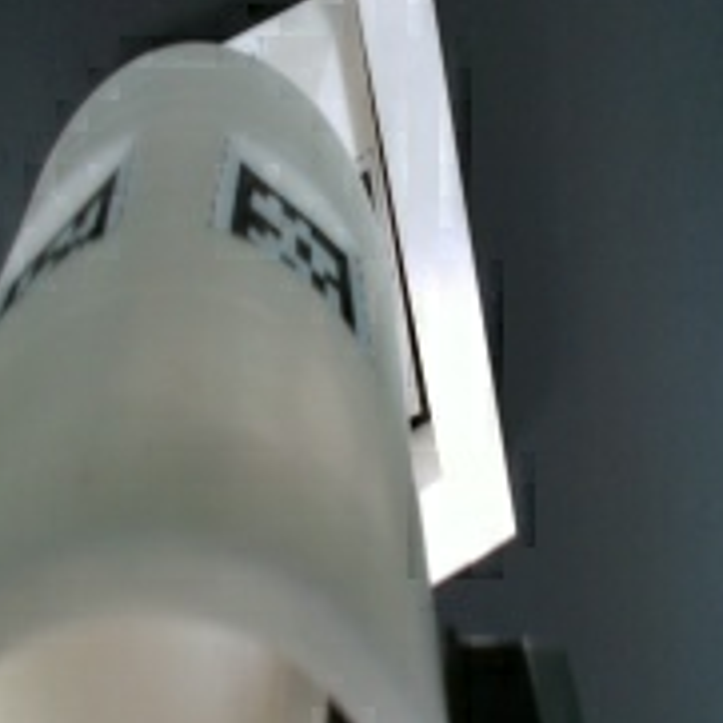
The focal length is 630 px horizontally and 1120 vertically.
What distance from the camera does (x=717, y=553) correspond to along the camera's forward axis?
0.243m

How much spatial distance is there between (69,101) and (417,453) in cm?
12.9

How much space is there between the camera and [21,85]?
20.5 cm

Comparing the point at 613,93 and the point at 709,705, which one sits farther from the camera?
the point at 709,705

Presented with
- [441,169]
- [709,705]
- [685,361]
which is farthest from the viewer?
[709,705]

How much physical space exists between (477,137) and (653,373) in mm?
83

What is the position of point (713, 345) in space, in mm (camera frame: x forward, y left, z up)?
(228, -129, 3)

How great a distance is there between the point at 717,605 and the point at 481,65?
15.4 centimetres

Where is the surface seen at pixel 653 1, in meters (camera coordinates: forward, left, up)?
(0.206, -0.097, 0.067)

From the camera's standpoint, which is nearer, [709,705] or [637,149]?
[637,149]

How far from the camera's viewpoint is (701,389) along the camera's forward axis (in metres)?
0.231

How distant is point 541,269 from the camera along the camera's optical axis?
22.1cm

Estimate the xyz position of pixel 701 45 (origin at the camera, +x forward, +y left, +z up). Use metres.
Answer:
(0.209, -0.114, 0.060)

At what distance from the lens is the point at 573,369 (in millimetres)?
228

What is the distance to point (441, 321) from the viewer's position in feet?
0.631

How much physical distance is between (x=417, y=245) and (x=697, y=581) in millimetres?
145

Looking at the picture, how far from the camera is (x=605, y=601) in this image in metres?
0.246

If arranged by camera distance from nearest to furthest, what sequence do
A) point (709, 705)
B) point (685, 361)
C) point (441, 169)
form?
point (441, 169), point (685, 361), point (709, 705)

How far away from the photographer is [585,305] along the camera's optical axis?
0.224m

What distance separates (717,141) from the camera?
21.5cm

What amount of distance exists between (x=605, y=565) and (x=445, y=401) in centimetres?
9.0

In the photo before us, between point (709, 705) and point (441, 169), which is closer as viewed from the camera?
point (441, 169)

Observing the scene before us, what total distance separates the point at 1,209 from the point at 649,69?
8.53 inches
